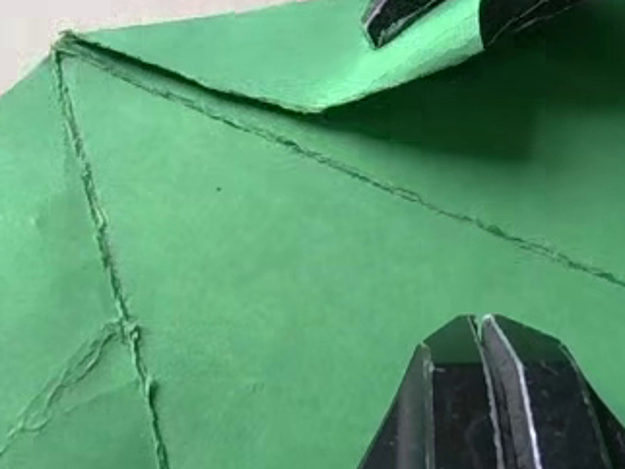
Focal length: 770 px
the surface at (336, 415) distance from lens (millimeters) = 94
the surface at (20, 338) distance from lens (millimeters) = 101
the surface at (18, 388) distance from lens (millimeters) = 96
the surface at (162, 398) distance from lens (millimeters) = 96
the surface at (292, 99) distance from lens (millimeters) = 123
